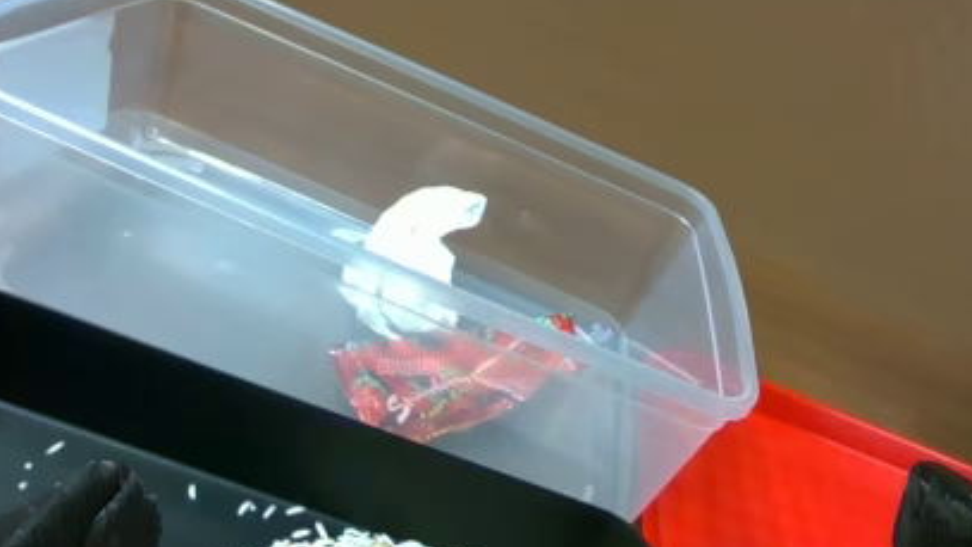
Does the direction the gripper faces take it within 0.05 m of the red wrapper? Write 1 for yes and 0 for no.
0
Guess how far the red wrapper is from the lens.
I'd estimate 0.276 m.
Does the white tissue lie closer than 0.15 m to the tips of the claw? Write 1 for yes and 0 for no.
0
